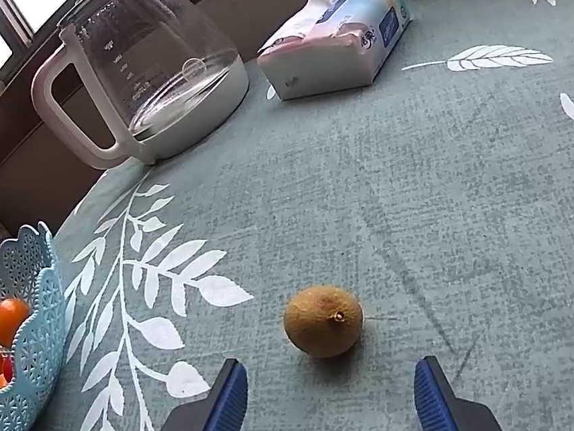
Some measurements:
Q: If detections are sorted by top-left-origin y in descending order, which comes first, the brown kiwi-like fruit at column 321, row 320 or the tissue pack?
A: the brown kiwi-like fruit
Q: A rangefinder aimed at the tissue pack accidentally measured the brown kiwi-like fruit at column 321, row 320 instead. Is the resulting reading for the tissue pack too low or too high?
A: too low
Q: Using a heat-style depth colormap where near is light and far is dark, would the tissue pack or the brown kiwi-like fruit at column 321, row 320 be the darker patch? Answer the tissue pack or the brown kiwi-like fruit at column 321, row 320.
A: the tissue pack
Q: In top-left-origin pixel coordinates, is the y of the tissue pack minus the y of the brown kiwi-like fruit at column 321, row 320 positive or negative?
A: negative
